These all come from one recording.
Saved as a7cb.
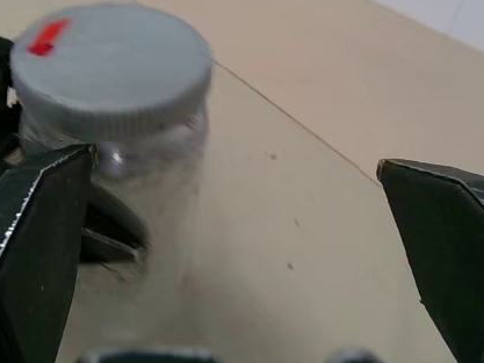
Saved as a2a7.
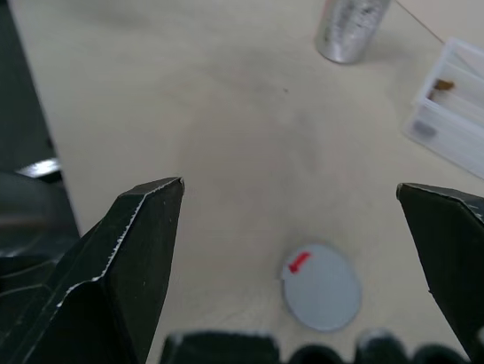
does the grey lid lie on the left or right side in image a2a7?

right

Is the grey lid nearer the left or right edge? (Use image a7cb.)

left

